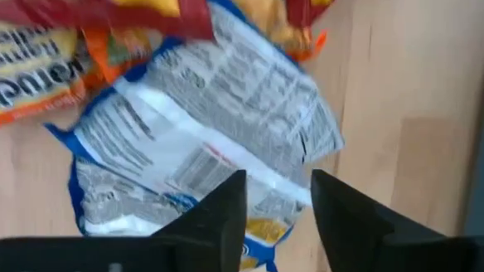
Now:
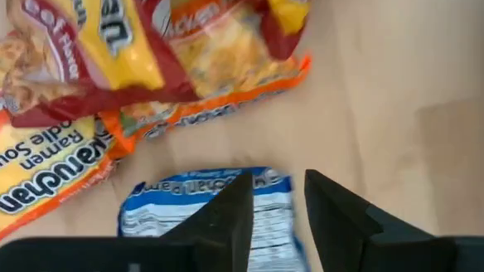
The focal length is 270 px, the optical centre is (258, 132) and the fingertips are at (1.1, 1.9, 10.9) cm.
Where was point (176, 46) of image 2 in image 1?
out of view
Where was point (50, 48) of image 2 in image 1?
out of view
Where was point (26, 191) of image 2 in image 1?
out of view
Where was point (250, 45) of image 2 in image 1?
[273, 3]
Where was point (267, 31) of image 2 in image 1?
out of view
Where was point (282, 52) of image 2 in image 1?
[303, 19]
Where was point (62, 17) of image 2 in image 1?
out of view
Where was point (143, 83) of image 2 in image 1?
[154, 5]
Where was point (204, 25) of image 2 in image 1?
out of view
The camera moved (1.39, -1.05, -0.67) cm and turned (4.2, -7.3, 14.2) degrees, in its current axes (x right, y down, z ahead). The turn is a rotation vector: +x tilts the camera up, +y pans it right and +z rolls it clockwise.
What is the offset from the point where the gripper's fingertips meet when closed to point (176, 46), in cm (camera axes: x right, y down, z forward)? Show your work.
Match in image 1: out of view, so can't triangulate
Estimated depth ≈ 15.1 cm
Right of the camera = (x - centre x) * depth / focal length = (176 - 258) * 15.1 / 270 = -4.6 cm
Down from the camera = (y - centre y) * depth / focal length = (46 - 132) * 15.1 / 270 = -4.8 cm
From the fingertips = (right, down, depth) - fingertips = (-4.6, -4.8, 15.1) - (1.1, 1.9, 10.9) = (-5.7, -6.7, 4.2) cm
Is that point where the fingertips would close? no
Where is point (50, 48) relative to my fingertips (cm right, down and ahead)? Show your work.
Match in image 1: out of view, so can't triangulate
Estimated depth ≈ 12.7 cm
Right of the camera = (x - centre x) * depth / focal length = (50 - 258) * 12.7 / 270 = -9.8 cm
Down from the camera = (y - centre y) * depth / focal length = (48 - 132) * 12.7 / 270 = -4.0 cm
From the fingertips = (right, down, depth) - fingertips = (-9.8, -4.0, 12.7) - (1.1, 1.9, 10.9) = (-10.9, -5.9, 1.8) cm
Is that point where the fingertips would close? no
